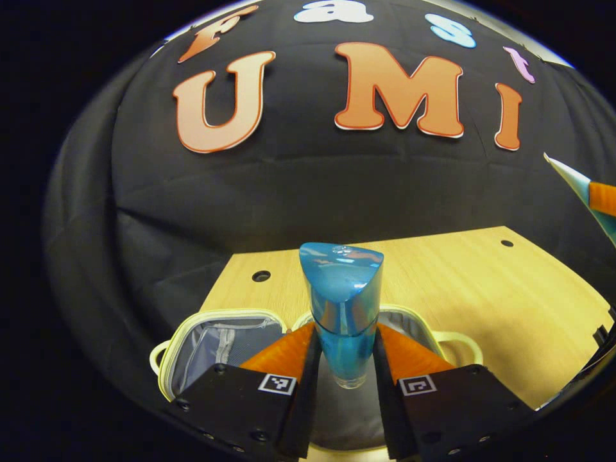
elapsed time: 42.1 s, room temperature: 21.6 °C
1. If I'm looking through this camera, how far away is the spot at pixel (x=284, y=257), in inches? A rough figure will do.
28 in
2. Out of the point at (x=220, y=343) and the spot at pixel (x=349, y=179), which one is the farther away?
the spot at pixel (x=349, y=179)
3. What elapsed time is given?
42.1 s
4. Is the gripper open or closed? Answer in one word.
Closed
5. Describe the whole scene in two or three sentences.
A gripper with orange pads and black-and-white markers is in front of a shiny blue object above a light wooden table. On the table is a dark fabric container with yellow trim and small loop handles. Behind it hangs a black cloth decorated with large orange letters and smaller colored ones.
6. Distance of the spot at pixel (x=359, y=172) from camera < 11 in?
no
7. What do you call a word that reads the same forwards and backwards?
A palindrome
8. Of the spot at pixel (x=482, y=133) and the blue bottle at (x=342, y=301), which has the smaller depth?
the blue bottle at (x=342, y=301)
